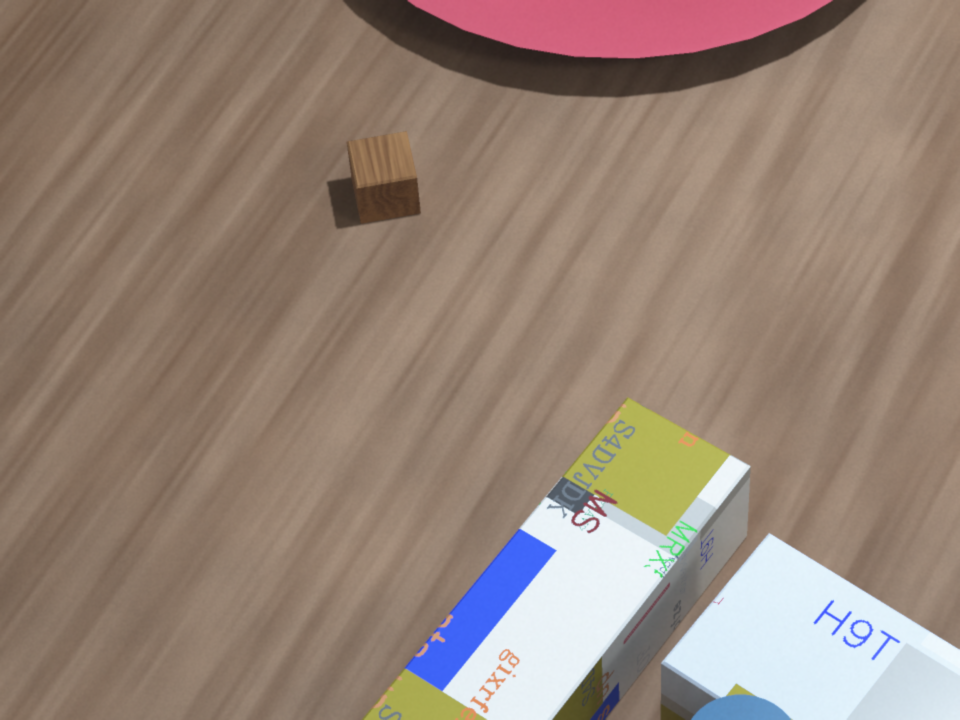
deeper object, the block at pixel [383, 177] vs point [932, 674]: the block at pixel [383, 177]
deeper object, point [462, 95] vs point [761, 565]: point [462, 95]
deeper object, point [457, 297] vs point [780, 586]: point [457, 297]
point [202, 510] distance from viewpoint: 90 centimeters
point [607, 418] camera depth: 91 centimeters
